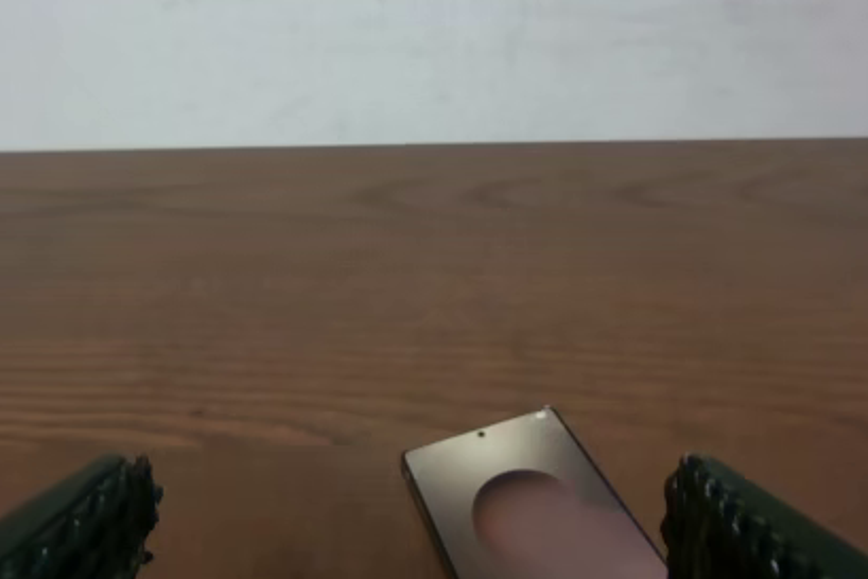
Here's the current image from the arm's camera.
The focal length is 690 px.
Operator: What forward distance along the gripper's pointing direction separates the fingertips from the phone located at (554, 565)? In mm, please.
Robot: Looks like 111 mm.
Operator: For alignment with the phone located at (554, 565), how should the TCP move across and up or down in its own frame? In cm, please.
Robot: You'd move 6 cm to the right and 15 cm down.
